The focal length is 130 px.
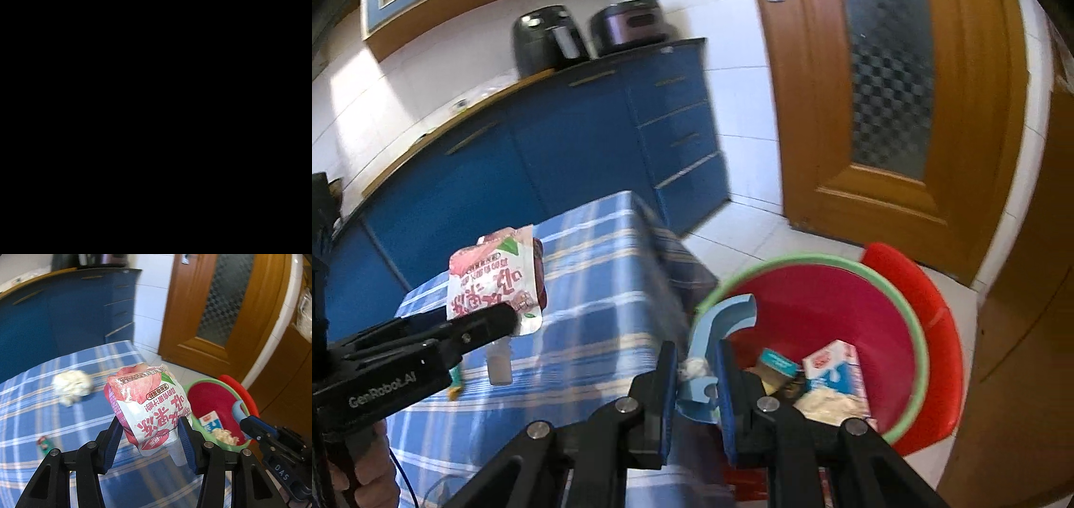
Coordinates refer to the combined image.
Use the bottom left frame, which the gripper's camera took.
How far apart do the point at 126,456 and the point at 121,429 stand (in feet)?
0.294

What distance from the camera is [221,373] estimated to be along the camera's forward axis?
1.087 m

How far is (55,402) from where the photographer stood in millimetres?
194

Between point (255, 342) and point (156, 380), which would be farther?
point (255, 342)

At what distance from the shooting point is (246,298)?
2.042 feet

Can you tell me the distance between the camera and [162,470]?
156mm

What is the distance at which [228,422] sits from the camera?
0.406 metres

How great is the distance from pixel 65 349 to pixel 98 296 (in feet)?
1.251

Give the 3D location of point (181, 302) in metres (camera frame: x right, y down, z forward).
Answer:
(0.188, -0.556, 0.819)

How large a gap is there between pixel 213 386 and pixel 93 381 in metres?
0.355

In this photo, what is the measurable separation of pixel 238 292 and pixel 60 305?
106.4 cm

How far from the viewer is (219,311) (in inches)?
30.77

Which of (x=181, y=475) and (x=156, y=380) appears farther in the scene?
(x=181, y=475)

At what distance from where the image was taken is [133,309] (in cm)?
105.7

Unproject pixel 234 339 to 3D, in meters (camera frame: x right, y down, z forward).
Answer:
(0.603, -0.322, 0.858)

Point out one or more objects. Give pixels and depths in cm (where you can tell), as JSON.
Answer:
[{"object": "crumpled white tissue", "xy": [72, 386], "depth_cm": 18.5}, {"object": "bin", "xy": [208, 397], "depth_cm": 43.2}, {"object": "blue checked tablecloth", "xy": [26, 420]}]

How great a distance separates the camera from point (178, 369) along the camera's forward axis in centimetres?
116.7
